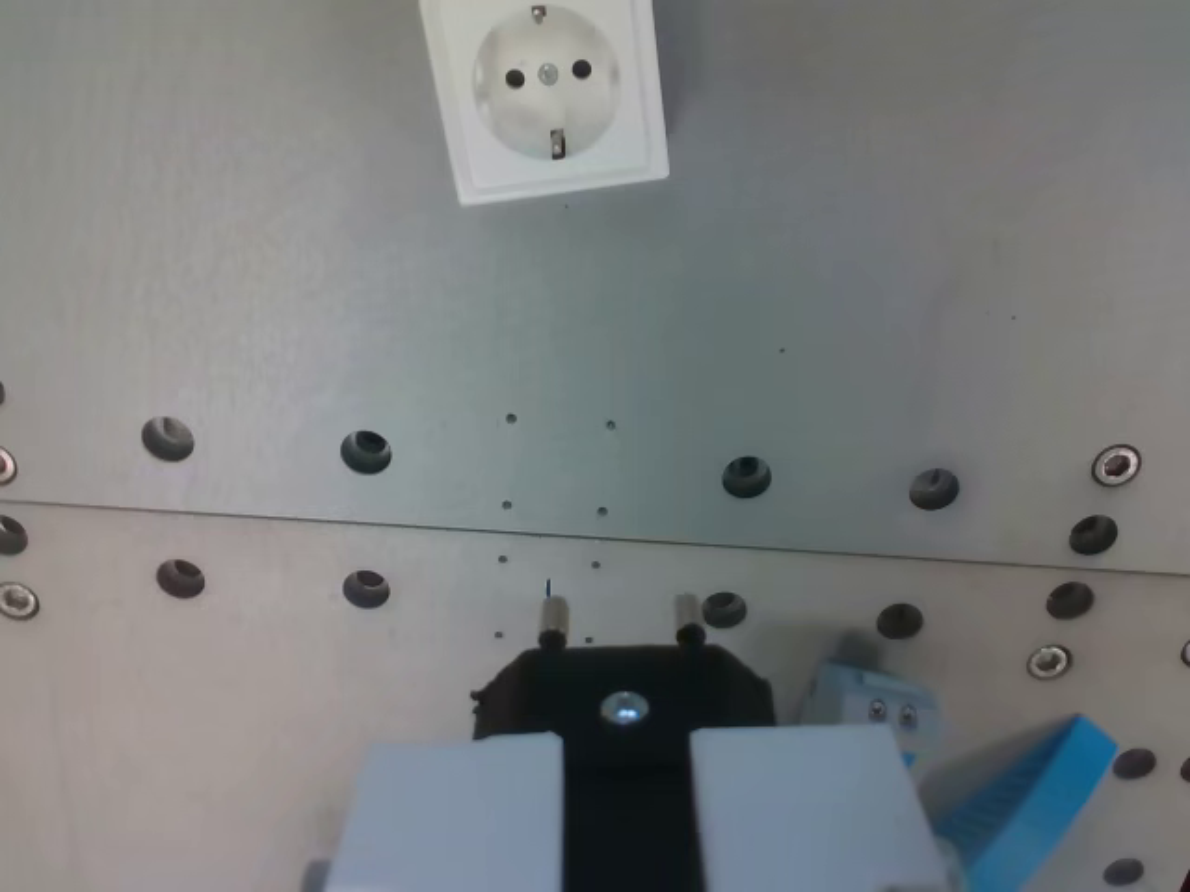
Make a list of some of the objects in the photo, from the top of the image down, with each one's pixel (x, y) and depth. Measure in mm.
- white power socket: [553, 97]; 321 mm
- blue plastic part: [1003, 833]; 471 mm

